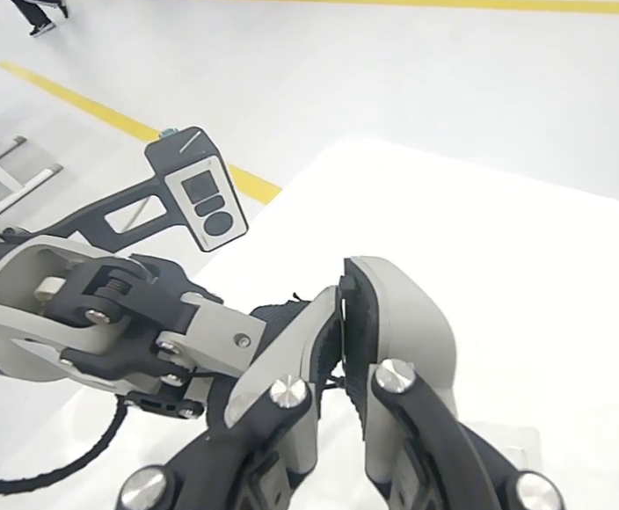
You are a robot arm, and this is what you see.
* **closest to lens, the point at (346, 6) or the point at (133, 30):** the point at (346, 6)
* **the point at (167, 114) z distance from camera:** 2.52 m
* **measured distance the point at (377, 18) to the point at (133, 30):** 2.45 m
